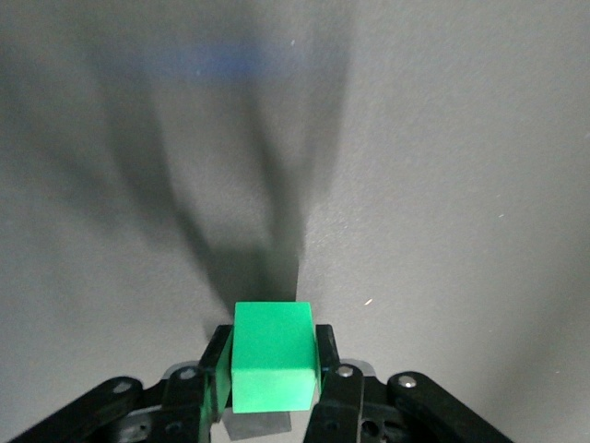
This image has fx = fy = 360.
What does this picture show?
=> A black gripper holds a bright green block over a plain grey surface marked by dark shadows and a faint blue patch.
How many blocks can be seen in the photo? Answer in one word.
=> One
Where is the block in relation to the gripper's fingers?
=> Between the two fingers
Need depth of point (117, 308) from the camera.
=> 17.5 centimetres.
